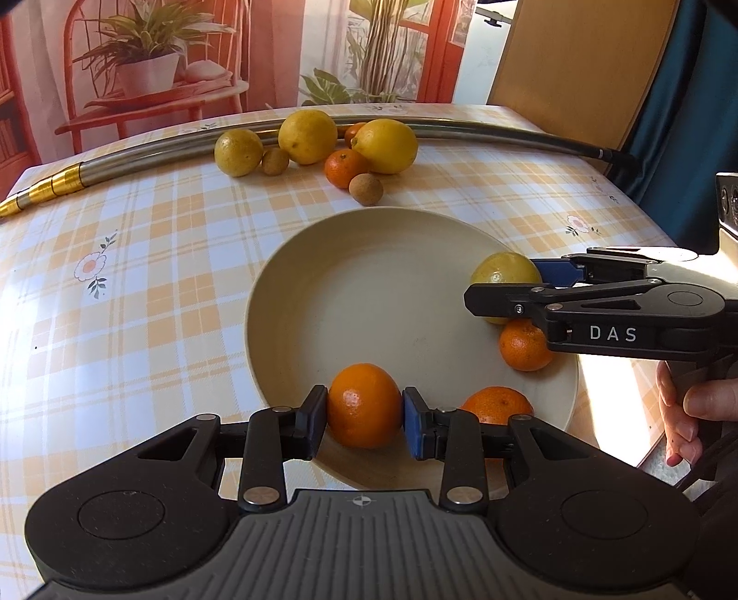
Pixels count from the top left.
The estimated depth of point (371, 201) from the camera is 0.279 m.
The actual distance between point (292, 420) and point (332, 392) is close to 0.038 m.
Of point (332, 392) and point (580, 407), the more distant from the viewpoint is point (580, 407).
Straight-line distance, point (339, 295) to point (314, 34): 0.658 m.
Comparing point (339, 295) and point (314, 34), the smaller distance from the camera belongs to point (339, 295).
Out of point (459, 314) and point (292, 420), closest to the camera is point (292, 420).
